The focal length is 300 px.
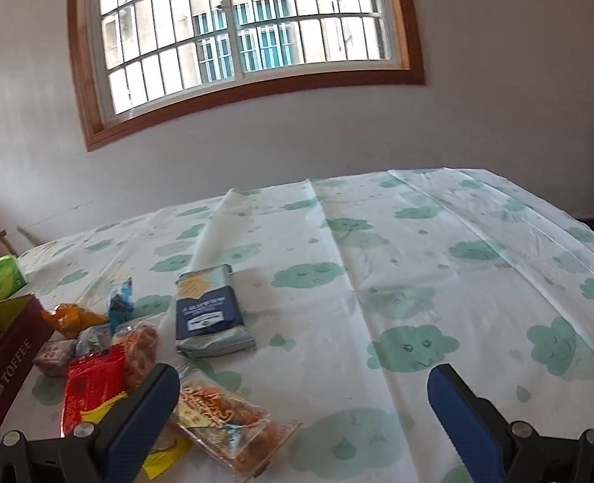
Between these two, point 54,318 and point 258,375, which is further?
point 54,318

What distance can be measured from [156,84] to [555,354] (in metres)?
1.677

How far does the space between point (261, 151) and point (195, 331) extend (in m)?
1.094

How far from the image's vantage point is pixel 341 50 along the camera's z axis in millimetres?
1227

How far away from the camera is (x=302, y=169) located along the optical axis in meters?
1.245

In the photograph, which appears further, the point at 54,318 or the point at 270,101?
the point at 270,101

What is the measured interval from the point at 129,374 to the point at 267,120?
1.148 meters

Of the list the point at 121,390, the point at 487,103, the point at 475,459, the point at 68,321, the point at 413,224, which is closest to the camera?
the point at 475,459

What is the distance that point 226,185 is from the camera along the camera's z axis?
4.145ft

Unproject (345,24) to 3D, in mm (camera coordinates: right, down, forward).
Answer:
(221, -1061, 1167)

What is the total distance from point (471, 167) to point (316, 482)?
1.463 m

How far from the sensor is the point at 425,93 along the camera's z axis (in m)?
1.103

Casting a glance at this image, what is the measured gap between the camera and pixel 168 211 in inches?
23.38

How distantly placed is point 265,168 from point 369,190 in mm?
807

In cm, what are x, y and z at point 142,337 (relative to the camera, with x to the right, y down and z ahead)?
(-12.3, 7.3, 20.7)

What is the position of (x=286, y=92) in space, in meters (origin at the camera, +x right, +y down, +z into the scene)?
(-0.045, -0.607, 1.114)

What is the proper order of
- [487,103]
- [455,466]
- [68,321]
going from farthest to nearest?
[487,103]
[68,321]
[455,466]

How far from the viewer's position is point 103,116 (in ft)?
3.905

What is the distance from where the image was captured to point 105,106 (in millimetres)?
1202

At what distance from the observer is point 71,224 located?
1295 millimetres

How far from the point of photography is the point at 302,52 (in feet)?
4.044

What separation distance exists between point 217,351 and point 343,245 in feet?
0.620
